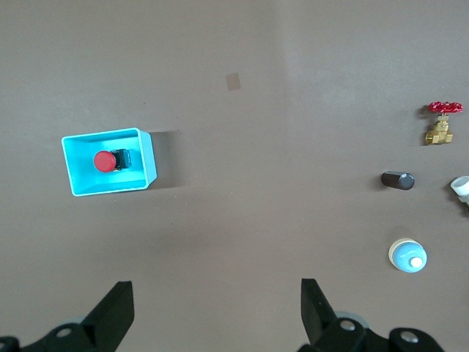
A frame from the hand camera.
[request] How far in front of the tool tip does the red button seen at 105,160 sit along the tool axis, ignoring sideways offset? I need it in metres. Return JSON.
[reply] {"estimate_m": 0.338}
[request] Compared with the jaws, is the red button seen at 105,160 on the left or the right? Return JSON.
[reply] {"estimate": "left"}
